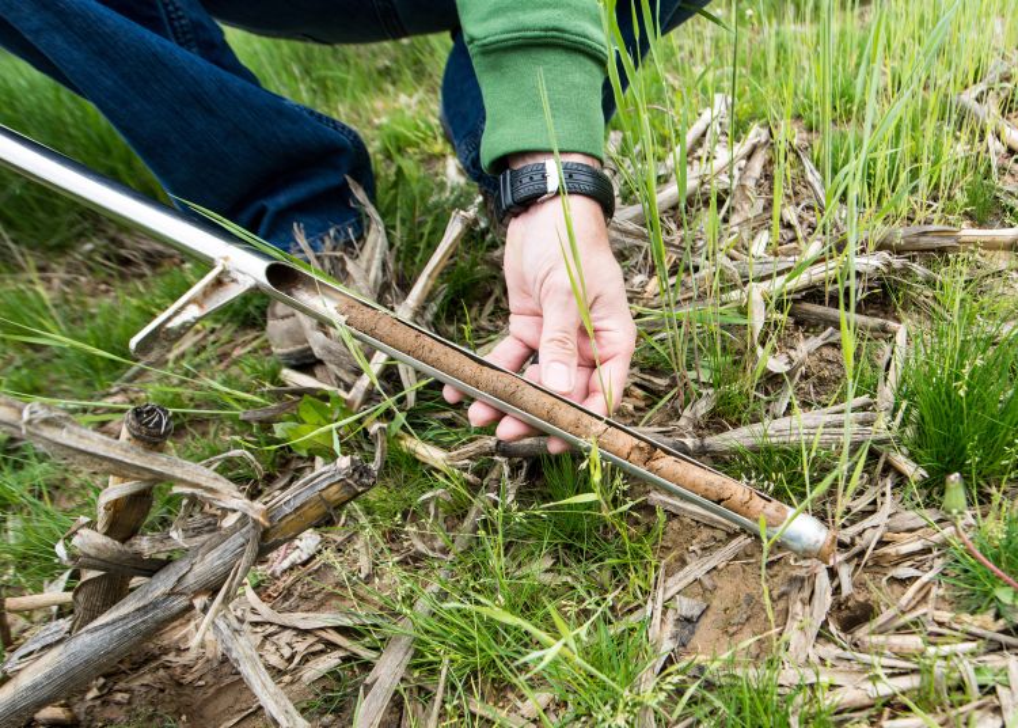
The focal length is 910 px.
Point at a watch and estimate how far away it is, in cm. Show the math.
Pixel: (549, 186)
Opposite edges: (498, 190), (611, 182)
Size in the image = √((611 − 498)² + (190 − 182)²) = 113 px
Physical size ≈ 7.2 cm
Depth = focal length × physical size / size in the image = 910 × 7.2 / 113 = 58.0 cm
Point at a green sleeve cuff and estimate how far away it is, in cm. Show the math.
Pixel: (527, 102)
Opposite edges: (483, 97), (600, 102)
Size in the image = √((600 − 483)² + (102 − 97)²) = 117 px
Physical size ≈ 7.5 cm
Depth = focal length × physical size / size in the image = 910 × 7.5 / 117 = 58.3 cm
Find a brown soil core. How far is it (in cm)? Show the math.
Pixel: (538, 401)
Opposite edges: (281, 283), (782, 519)
Size in the image = √((782 − 281)² + (519 − 283)²) = 554 px
Physical size ≈ 31.7 cm
Depth = focal length × physical size / size in the image = 910 × 31.7 / 554 = 52.1 cm
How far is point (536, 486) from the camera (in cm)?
59.2
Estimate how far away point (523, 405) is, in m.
0.524
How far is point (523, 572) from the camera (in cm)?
54.2
